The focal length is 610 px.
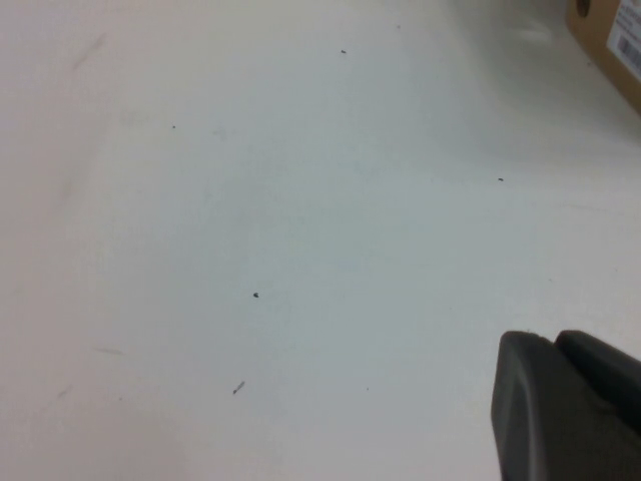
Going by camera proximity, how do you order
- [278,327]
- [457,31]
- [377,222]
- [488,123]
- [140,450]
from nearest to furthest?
[140,450] < [278,327] < [377,222] < [488,123] < [457,31]

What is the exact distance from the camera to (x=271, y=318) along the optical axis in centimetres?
28.1

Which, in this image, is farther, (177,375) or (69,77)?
(69,77)

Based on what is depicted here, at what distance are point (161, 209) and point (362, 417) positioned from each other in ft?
0.538

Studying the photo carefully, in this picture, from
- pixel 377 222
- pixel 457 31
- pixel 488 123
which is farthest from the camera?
pixel 457 31

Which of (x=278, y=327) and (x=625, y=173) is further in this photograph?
(x=625, y=173)

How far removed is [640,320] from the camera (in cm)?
28.6

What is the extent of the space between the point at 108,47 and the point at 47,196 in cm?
18.1

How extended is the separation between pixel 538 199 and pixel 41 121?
0.312 metres

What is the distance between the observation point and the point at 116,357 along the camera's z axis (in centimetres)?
26.4

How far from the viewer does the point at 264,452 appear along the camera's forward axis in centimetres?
23.3

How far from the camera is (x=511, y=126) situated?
406mm

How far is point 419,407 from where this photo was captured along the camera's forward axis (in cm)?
24.9

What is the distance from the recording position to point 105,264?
0.305m

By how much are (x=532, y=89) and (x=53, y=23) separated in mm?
380

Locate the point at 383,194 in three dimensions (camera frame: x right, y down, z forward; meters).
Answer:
(0.038, -0.034, 0.349)

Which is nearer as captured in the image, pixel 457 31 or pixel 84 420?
pixel 84 420

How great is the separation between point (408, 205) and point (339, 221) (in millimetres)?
42

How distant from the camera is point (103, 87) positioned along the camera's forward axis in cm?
42.7

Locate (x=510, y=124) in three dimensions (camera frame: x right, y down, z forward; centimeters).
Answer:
(12.9, -8.6, 40.8)

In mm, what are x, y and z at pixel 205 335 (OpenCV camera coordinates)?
(-50, 36, 274)

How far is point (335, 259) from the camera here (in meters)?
0.311

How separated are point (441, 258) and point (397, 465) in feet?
0.389
